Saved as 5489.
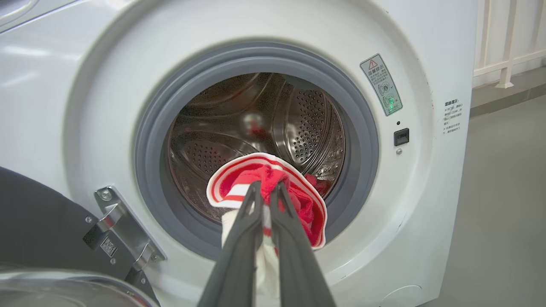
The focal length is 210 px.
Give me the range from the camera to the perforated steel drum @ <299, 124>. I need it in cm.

57 cm

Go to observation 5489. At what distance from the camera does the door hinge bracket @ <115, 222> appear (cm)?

24 cm

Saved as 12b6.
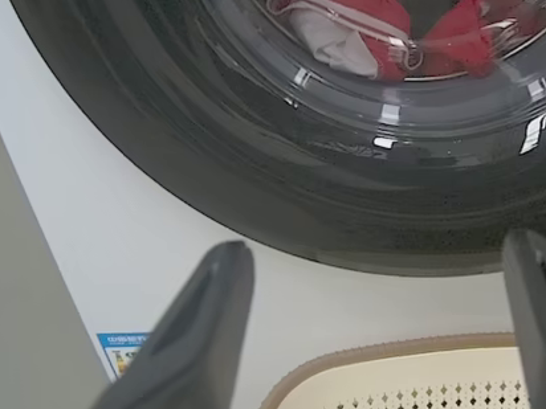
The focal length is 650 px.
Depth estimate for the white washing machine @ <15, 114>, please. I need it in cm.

44 cm

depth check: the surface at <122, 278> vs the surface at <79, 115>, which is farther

the surface at <122, 278>

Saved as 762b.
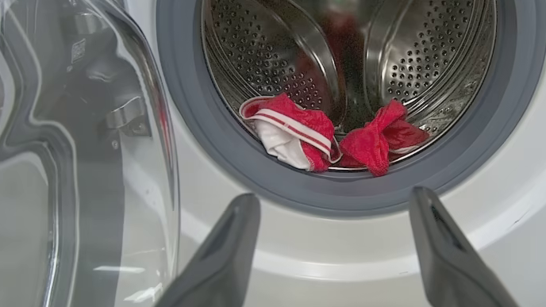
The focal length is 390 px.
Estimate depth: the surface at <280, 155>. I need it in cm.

42 cm

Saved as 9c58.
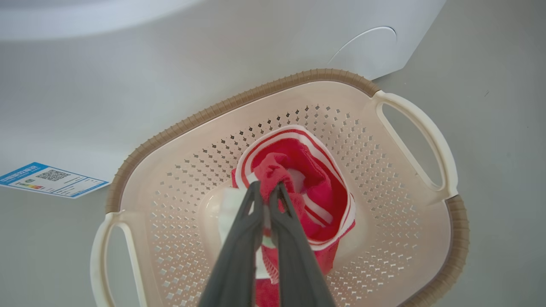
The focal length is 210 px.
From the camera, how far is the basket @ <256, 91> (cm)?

22 cm

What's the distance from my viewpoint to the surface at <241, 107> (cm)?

22 cm

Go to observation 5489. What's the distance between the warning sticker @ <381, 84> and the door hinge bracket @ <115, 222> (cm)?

35 cm

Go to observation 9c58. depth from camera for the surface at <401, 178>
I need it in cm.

20 cm

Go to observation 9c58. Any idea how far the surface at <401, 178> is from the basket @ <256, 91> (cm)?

17 cm

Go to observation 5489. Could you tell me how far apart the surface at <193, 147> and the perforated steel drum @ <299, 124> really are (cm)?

28 cm

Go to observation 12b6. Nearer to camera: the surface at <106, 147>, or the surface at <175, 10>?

the surface at <175, 10>

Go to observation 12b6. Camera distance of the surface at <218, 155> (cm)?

41 cm

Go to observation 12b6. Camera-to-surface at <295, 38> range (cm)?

47 cm

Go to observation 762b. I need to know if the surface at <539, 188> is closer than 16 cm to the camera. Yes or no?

no

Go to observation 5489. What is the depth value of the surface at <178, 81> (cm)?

21 cm

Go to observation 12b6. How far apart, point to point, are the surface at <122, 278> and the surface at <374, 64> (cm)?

25 cm

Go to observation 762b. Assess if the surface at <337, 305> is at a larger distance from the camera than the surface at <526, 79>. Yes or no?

yes

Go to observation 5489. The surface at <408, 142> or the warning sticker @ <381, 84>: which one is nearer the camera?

the warning sticker @ <381, 84>

